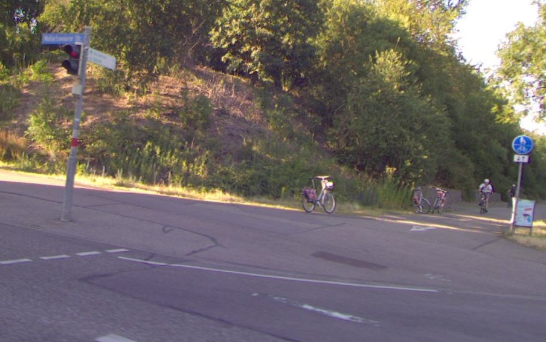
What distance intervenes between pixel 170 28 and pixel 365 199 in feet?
38.3

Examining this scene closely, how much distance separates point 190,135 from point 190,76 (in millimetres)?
3876

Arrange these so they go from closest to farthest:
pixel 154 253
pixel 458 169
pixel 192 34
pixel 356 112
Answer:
1. pixel 154 253
2. pixel 192 34
3. pixel 356 112
4. pixel 458 169

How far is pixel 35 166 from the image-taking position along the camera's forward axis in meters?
20.0

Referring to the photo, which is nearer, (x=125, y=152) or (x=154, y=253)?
(x=154, y=253)

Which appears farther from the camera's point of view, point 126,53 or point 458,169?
point 458,169

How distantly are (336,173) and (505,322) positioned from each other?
1783 cm

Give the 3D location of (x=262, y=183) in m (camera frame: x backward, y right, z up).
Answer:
(-21.37, -0.41, -0.42)

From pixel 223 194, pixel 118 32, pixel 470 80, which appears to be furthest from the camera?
pixel 470 80

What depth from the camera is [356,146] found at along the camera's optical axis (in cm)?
2988

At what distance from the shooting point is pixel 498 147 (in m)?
75.6

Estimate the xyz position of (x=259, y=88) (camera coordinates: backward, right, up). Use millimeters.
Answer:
(-31922, -759, 4229)

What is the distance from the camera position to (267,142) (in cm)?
2703

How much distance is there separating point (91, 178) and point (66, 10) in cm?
831

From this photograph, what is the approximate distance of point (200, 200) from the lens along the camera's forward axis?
17656 millimetres

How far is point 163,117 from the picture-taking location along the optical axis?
81.5ft

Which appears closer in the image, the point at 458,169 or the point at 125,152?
the point at 125,152

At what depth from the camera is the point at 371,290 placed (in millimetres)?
9042

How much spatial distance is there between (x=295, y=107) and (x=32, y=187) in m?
25.4

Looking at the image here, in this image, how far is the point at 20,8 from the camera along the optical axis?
128ft

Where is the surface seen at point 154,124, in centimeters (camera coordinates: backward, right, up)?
(-2209, -447, 168)

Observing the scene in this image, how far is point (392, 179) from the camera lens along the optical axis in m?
29.2

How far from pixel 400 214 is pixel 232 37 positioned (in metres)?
16.0
